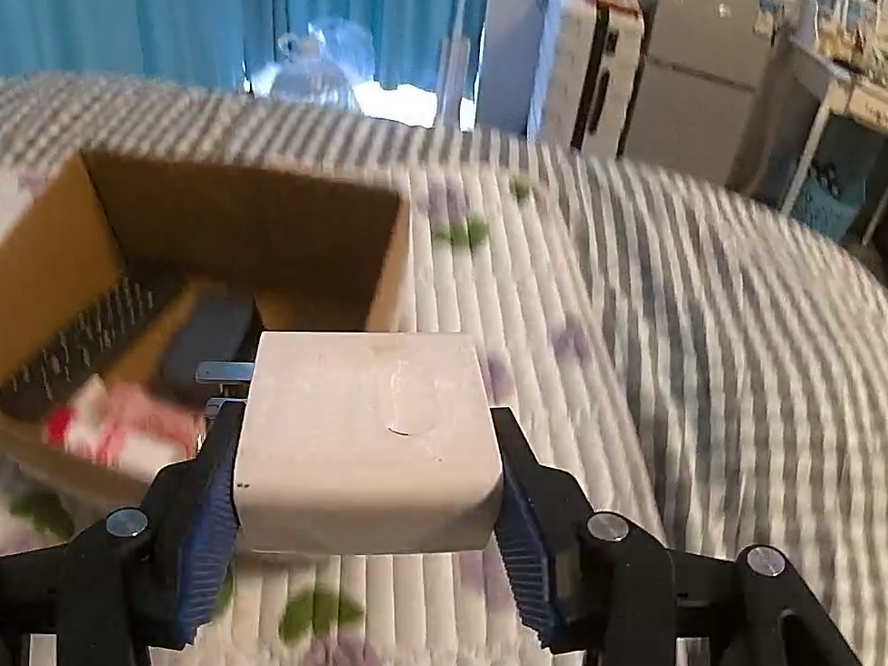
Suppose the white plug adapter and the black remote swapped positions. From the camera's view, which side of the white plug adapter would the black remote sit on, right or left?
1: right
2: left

1: right

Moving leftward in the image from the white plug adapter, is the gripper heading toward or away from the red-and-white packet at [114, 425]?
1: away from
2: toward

2: toward

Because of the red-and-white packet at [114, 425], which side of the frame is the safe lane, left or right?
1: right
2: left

1: right

